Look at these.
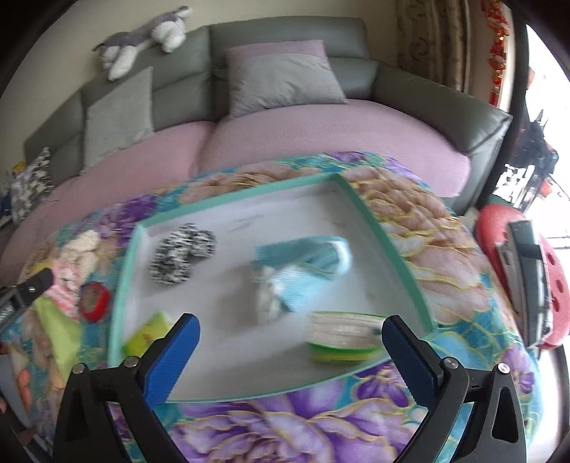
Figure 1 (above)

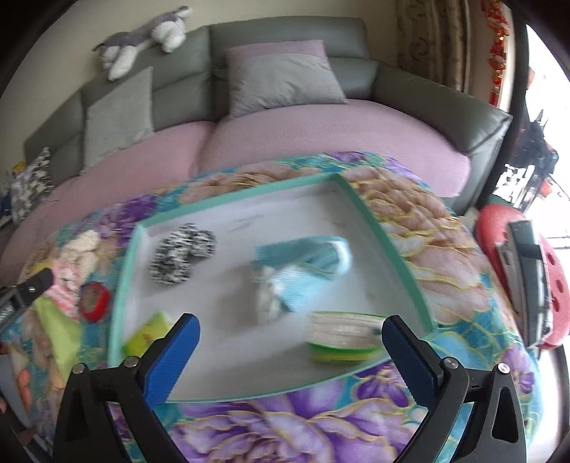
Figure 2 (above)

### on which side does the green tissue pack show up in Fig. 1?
Left

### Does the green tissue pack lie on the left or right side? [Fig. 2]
Left

